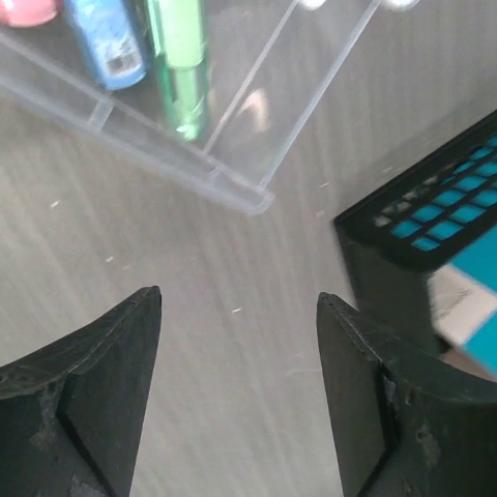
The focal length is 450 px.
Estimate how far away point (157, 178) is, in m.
0.252
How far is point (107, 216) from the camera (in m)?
0.247
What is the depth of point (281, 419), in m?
0.405
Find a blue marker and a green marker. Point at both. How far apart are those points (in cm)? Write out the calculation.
Blue marker: at (94, 26), depth ~ 18.8 cm
Green marker: at (173, 83), depth ~ 21.7 cm
Gap in the image plane ~ 3.2 cm
Depth gap = 21.7 - 18.8 = 2.9 cm
Straight-line distance = sqrt(gap in the image plane**2 + depth gap**2) = sqrt(3.2**2 + 2.9**2) = 4.3 cm
